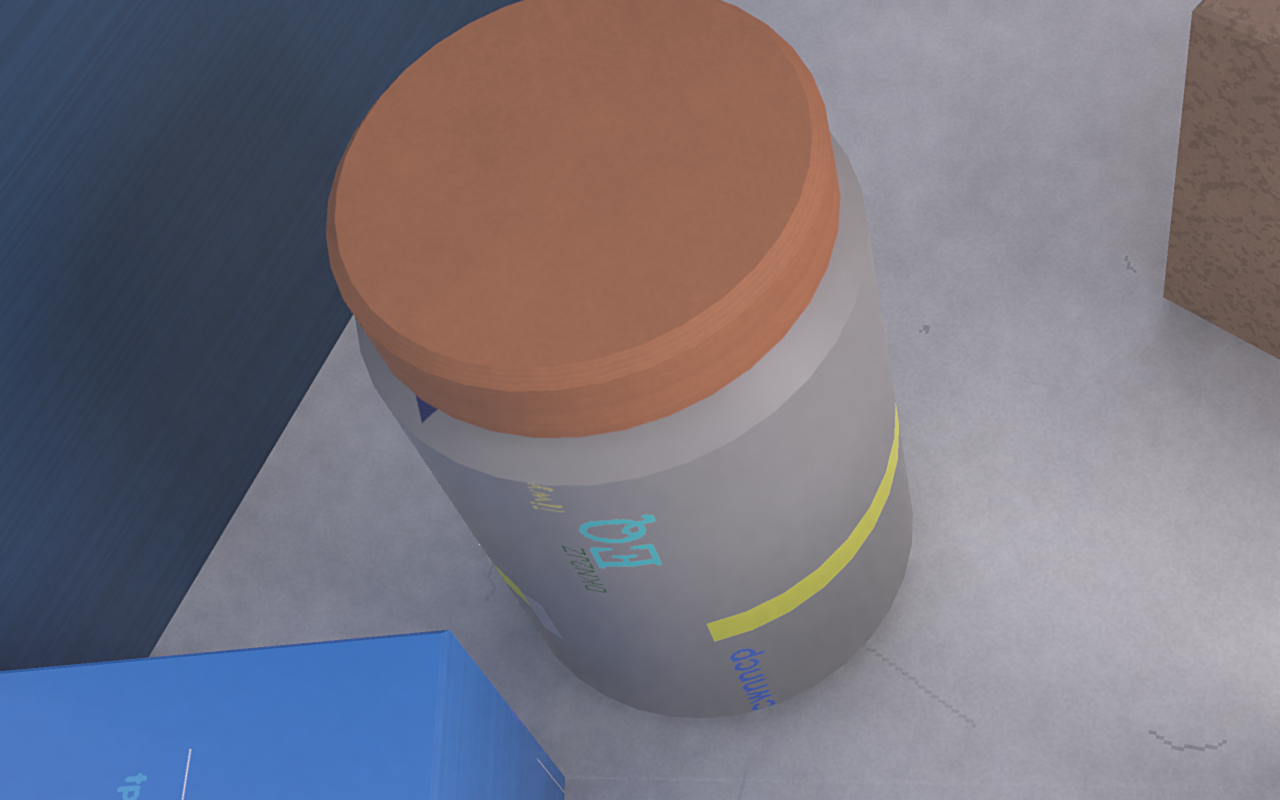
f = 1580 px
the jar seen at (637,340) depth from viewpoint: 18.4 centimeters
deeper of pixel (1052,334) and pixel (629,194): pixel (1052,334)
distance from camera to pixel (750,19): 20.8 centimeters
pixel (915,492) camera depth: 28.7 centimeters
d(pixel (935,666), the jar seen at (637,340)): 11.2 centimeters
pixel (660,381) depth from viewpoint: 18.7 centimeters
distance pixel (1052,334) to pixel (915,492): 4.2 centimeters
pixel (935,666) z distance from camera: 26.9 centimeters
